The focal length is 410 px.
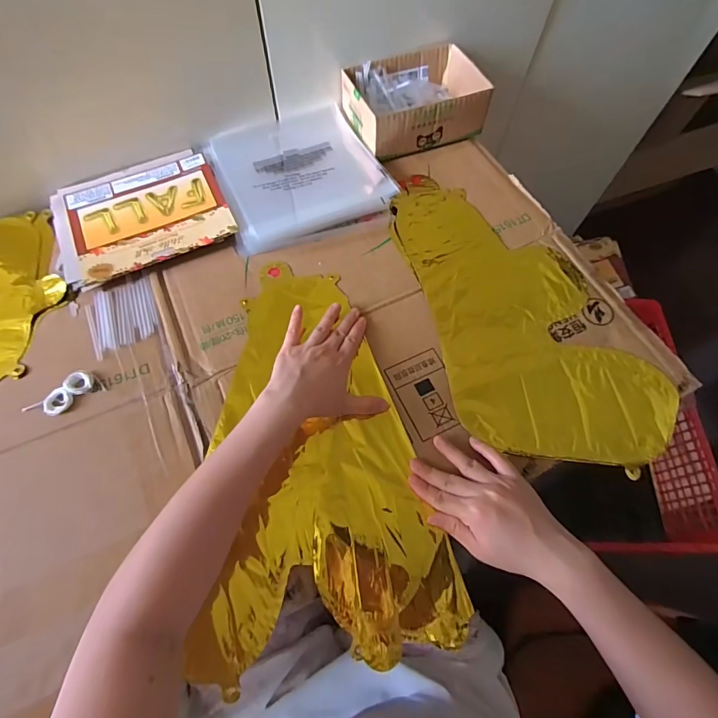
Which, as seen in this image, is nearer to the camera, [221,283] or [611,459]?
[611,459]

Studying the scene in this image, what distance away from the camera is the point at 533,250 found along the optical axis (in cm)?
53.2

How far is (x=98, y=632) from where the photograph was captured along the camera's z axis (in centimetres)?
28.2

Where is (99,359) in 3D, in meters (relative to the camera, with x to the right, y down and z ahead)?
(-0.294, 0.000, 0.463)

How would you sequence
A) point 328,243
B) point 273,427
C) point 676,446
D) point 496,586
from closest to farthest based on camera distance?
1. point 273,427
2. point 328,243
3. point 496,586
4. point 676,446

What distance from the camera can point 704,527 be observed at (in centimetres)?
72.0

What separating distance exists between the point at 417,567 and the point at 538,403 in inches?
8.37

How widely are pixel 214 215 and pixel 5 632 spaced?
1.563ft

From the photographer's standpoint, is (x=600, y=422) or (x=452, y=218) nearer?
(x=600, y=422)

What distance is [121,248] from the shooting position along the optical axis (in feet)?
1.665

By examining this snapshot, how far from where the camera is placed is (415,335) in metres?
0.488

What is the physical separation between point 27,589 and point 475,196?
672 mm

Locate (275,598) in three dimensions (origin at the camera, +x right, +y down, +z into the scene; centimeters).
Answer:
(-7.7, 22.0, 38.4)

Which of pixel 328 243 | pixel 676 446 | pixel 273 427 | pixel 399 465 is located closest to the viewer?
pixel 273 427

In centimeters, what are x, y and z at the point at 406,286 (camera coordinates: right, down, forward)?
(5.9, -9.1, 51.2)

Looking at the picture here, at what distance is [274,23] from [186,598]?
27.21 inches

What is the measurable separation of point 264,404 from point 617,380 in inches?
15.28

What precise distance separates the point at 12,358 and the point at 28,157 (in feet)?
1.016

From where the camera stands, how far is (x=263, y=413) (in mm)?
370

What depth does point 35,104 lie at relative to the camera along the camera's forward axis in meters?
0.549

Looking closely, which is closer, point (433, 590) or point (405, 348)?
point (433, 590)

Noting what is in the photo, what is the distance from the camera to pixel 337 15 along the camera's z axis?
573 millimetres

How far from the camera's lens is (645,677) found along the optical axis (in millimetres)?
333
